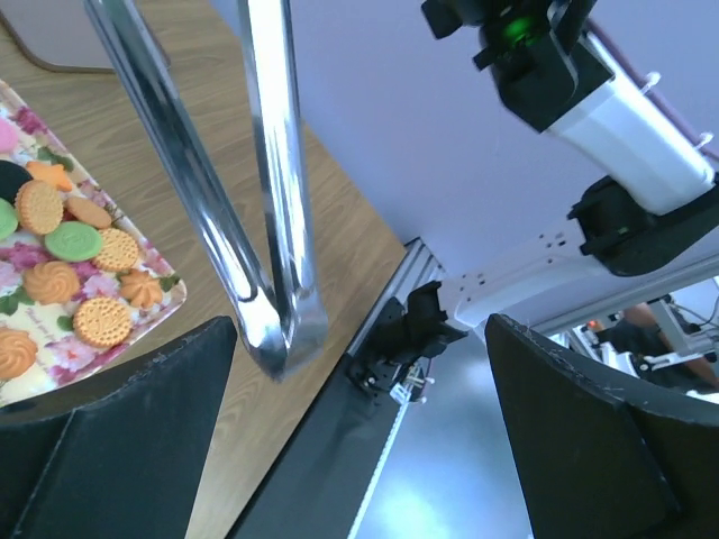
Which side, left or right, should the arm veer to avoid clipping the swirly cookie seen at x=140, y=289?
Right
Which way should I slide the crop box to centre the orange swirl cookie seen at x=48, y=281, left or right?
Left
